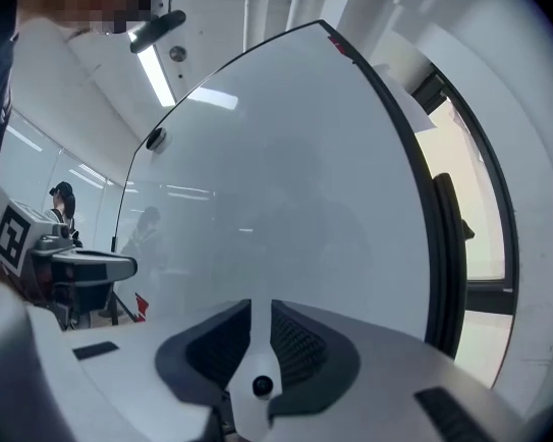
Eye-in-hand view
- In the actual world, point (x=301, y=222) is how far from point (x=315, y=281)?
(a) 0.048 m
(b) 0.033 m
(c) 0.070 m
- (c)
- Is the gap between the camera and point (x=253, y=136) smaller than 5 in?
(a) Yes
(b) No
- (b)
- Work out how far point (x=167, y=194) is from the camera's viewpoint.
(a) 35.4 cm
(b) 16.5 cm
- (a)
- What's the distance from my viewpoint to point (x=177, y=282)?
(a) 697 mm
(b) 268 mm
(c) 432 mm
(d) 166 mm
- (b)
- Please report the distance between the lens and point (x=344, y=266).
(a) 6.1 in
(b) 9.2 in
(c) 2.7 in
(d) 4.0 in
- (a)
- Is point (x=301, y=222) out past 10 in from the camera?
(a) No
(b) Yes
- (a)
